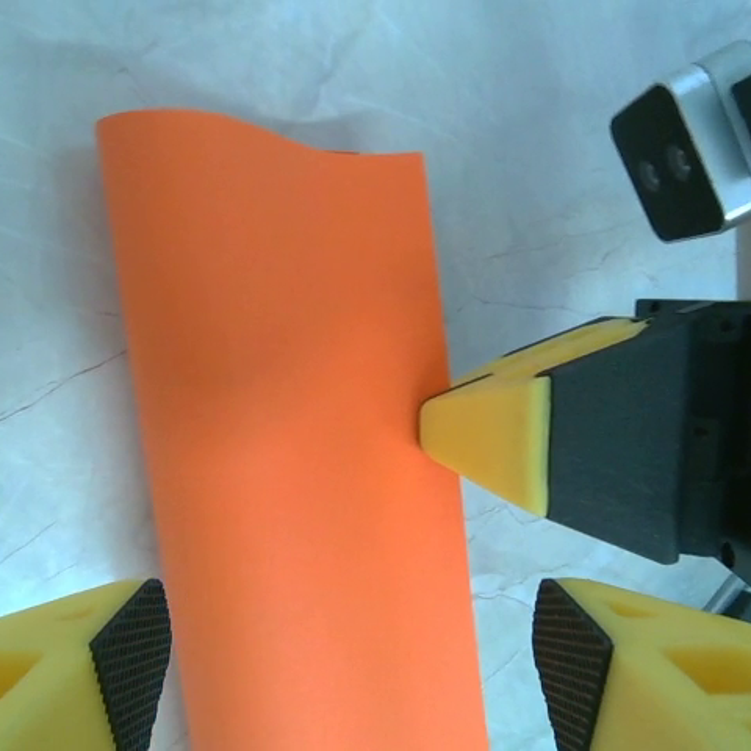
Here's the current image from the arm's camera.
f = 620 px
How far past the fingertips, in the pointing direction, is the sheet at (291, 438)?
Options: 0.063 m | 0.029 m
0.063 m
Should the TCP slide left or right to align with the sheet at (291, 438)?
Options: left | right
left
